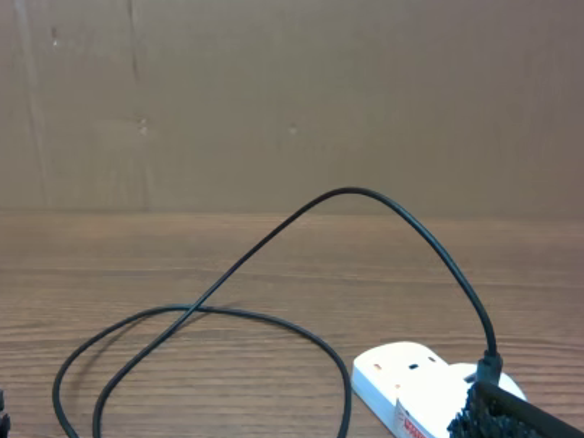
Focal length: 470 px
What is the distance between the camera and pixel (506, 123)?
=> 600 millimetres
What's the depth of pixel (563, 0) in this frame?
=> 548 millimetres
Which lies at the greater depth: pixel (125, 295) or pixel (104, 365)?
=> pixel (125, 295)
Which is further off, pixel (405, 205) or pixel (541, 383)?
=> pixel (405, 205)
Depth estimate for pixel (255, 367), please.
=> 362 millimetres
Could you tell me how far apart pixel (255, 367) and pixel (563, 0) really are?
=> 511 millimetres
